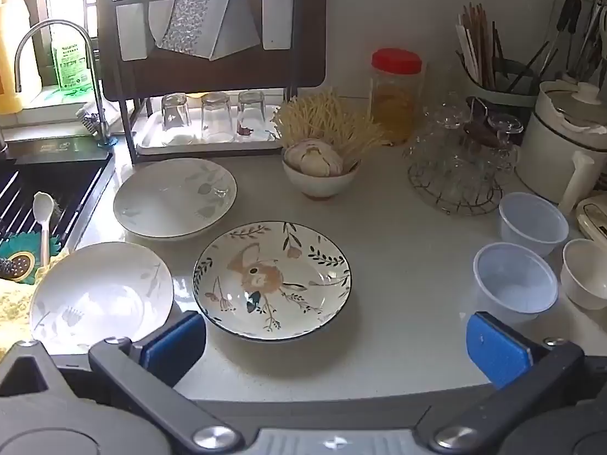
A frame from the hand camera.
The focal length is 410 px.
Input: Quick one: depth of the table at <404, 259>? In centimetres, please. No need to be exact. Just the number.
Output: 55
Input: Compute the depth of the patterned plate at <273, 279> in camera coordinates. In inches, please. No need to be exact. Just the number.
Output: 19
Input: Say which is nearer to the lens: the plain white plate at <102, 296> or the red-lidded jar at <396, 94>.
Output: plain white plate
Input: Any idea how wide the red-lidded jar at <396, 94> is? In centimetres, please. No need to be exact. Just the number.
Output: 9
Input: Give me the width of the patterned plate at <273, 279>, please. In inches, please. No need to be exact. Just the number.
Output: 7
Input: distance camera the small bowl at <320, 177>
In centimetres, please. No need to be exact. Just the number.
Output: 56
